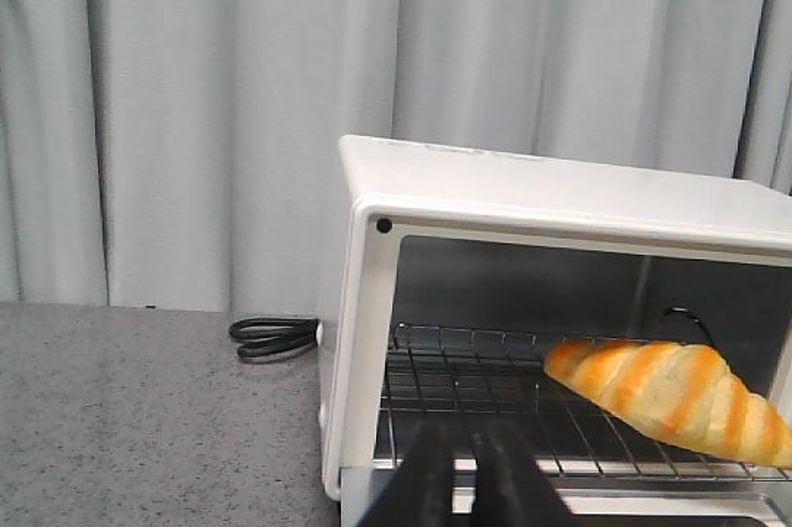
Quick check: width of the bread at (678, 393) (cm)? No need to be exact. 6
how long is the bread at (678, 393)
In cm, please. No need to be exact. 14
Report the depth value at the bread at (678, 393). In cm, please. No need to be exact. 42
